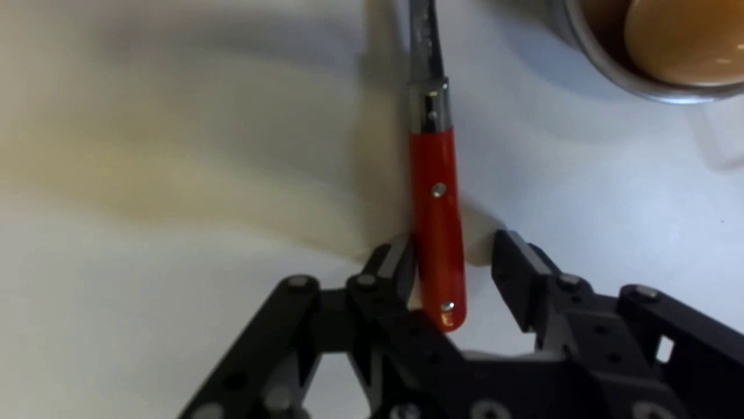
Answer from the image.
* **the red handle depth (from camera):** 145 millimetres
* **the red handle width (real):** 16 millimetres
